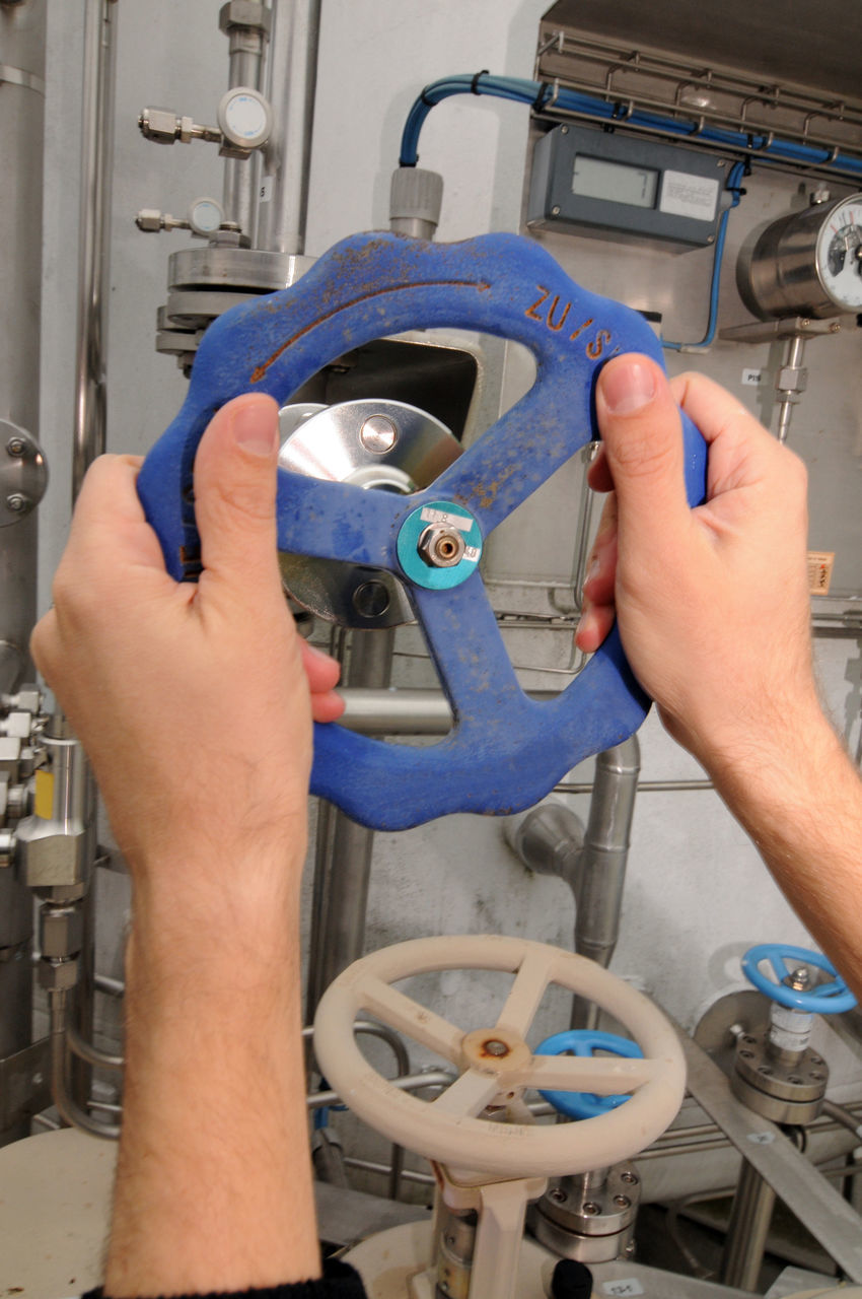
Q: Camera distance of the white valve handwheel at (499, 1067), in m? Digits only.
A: 0.576
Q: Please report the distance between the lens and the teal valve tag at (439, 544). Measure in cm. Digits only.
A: 41.6
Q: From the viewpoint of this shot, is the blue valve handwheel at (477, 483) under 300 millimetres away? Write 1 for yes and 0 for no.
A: 0
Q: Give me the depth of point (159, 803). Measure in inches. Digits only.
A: 14.4
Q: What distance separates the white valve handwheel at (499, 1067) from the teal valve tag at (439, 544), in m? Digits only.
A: 0.301
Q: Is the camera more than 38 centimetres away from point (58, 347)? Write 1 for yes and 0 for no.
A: 1
